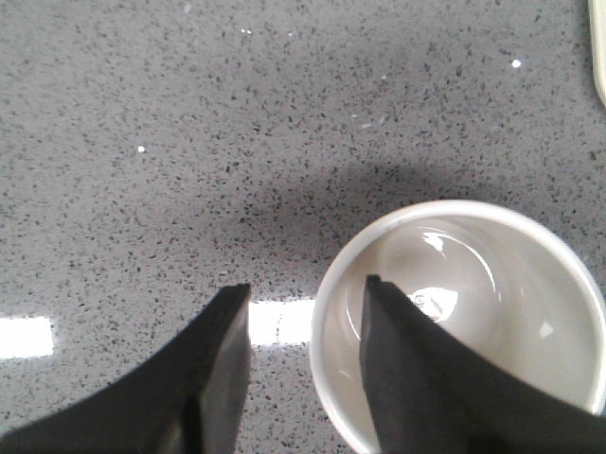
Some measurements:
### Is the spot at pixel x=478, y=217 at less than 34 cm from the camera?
yes

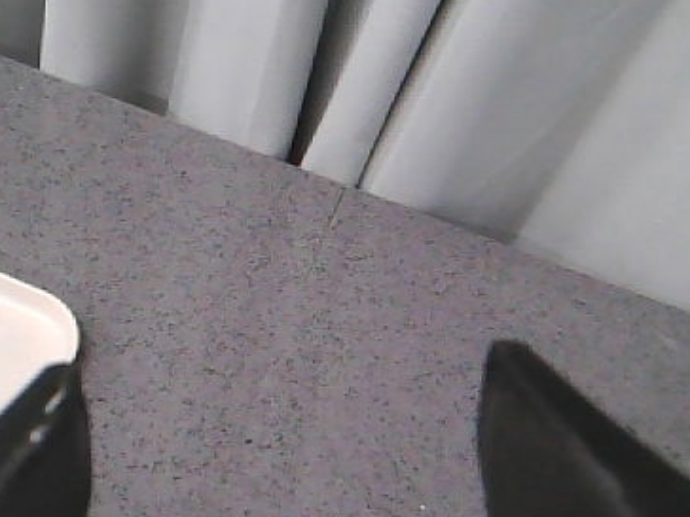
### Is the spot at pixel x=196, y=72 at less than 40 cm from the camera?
no

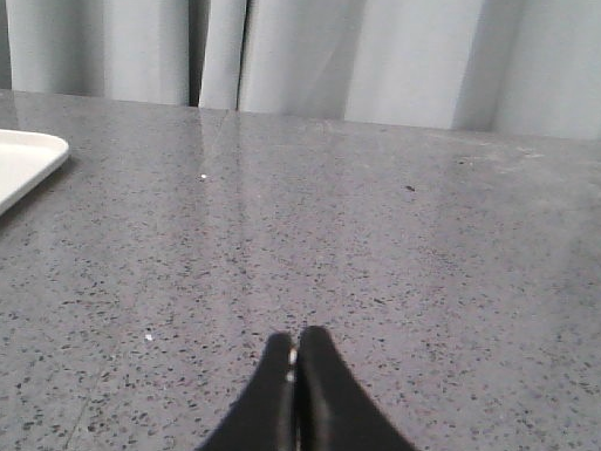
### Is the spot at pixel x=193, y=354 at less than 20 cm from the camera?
no

